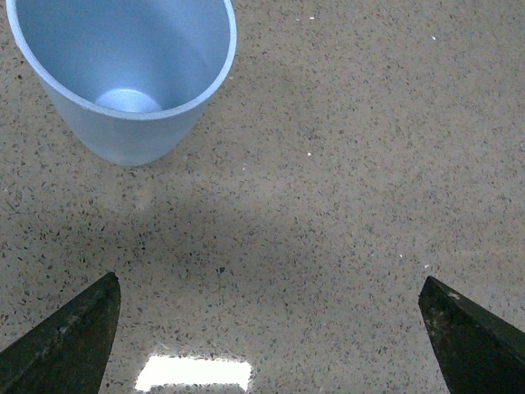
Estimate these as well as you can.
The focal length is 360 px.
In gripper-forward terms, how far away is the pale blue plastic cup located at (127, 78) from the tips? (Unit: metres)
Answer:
0.156 metres
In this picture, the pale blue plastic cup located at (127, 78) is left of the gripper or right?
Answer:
left
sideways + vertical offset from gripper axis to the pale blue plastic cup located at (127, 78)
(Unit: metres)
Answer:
0.074 metres left, 0.036 metres up
